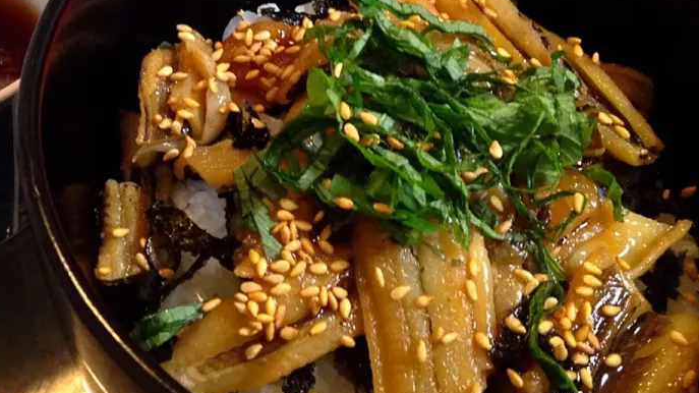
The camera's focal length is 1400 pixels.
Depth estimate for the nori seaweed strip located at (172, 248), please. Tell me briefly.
From the viewpoint of this photo, the nori seaweed strip located at (172, 248) is 9.3in away.
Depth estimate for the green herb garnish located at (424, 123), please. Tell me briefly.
The estimated depth of the green herb garnish located at (424, 123) from the camera is 8.9in.
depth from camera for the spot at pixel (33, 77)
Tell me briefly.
From the lens, the spot at pixel (33, 77) is about 8.5in away.
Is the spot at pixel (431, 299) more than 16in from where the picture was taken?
No
